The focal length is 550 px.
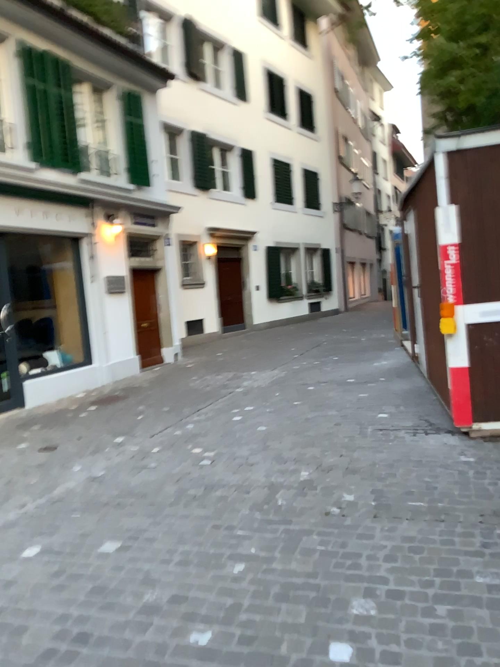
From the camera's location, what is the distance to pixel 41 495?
4172mm

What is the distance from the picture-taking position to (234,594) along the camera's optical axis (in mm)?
2553

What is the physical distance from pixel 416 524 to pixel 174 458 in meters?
2.29

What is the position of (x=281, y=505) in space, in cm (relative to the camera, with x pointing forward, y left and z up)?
(349, -20, -113)

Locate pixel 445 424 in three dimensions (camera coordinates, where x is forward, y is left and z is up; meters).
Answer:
(4.83, -1.72, -0.86)

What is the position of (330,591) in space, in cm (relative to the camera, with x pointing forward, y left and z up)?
(248, -37, -119)

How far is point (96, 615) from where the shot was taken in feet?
8.23

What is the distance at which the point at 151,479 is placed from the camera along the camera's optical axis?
4254 millimetres

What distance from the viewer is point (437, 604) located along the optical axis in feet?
7.52

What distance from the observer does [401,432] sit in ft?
15.6

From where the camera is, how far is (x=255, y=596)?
2514mm

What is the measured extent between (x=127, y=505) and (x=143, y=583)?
1088mm

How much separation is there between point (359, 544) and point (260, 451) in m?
1.89

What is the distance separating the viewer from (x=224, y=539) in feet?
10.2

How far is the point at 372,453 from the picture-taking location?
170 inches
